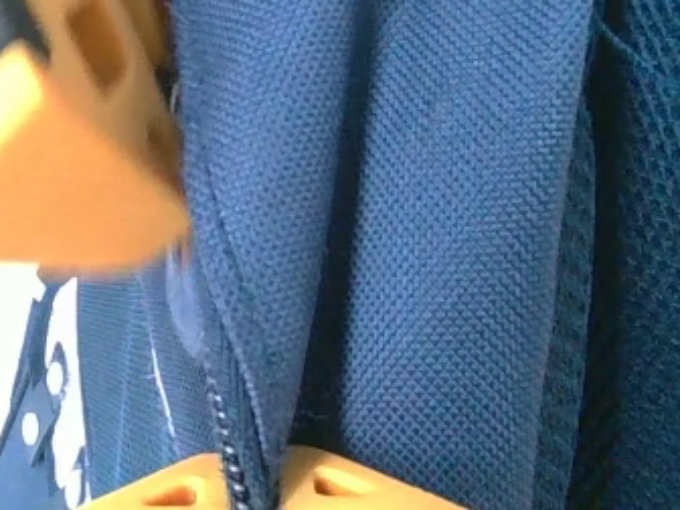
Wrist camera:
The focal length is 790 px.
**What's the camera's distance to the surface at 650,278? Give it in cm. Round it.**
13 cm

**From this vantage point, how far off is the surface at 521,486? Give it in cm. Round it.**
10 cm

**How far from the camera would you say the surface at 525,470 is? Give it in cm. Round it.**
10 cm

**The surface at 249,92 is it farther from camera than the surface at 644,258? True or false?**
false

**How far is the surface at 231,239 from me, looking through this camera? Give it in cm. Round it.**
8 cm

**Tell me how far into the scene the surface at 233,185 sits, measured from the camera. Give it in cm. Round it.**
8 cm

